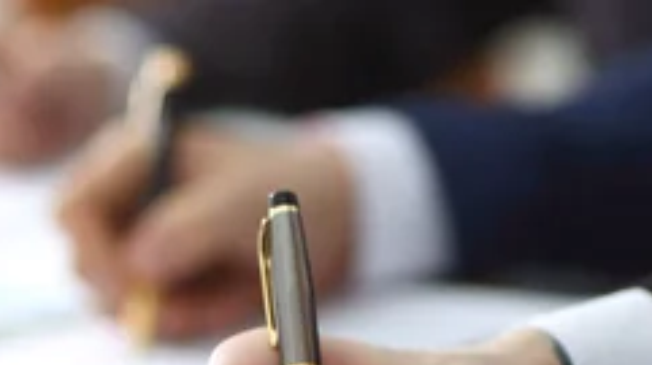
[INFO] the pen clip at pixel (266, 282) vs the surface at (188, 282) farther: The surface at (188, 282).
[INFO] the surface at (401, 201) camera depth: 5.0 ft.
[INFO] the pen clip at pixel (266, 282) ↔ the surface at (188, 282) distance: 1.4 ft.
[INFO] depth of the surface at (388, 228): 5.0 ft.
